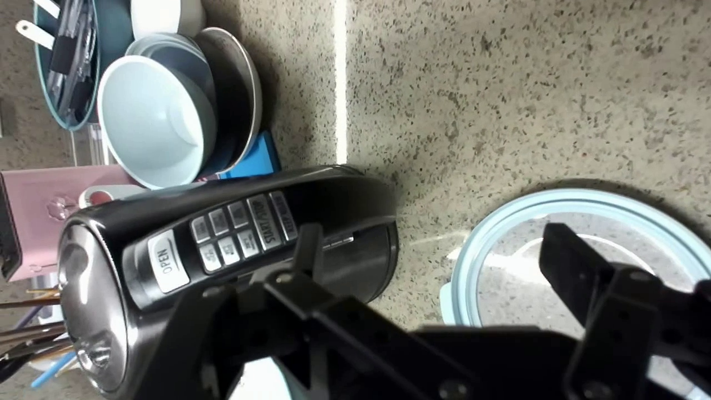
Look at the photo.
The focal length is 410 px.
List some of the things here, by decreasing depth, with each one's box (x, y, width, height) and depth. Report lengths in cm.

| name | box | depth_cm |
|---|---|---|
| white handled utensil | [16, 20, 38, 30] | 64.5 |
| blue utensil container | [33, 0, 100, 131] | 53.0 |
| light blue bowl | [97, 56, 120, 133] | 50.6 |
| blue plastic object | [219, 131, 62, 48] | 48.8 |
| metal bowl | [194, 27, 69, 146] | 46.3 |
| paintbrush | [0, 338, 72, 22] | 43.4 |
| pink box | [0, 165, 135, 116] | 40.9 |
| clear round plastic lid | [472, 213, 223, 183] | 33.0 |

